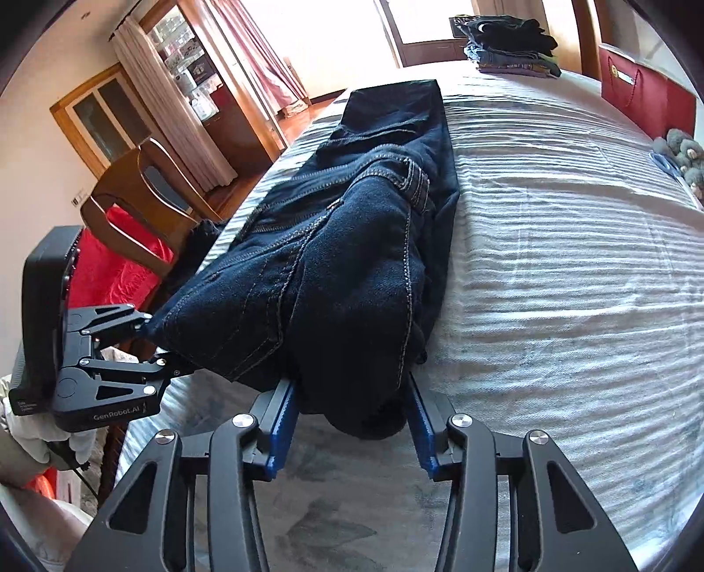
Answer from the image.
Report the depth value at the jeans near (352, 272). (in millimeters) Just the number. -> 113
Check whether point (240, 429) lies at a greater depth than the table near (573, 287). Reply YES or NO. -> NO
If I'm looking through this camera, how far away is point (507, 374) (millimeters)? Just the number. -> 125
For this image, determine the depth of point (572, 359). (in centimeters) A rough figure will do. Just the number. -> 11
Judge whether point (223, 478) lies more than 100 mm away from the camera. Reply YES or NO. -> NO
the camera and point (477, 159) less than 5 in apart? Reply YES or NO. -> NO
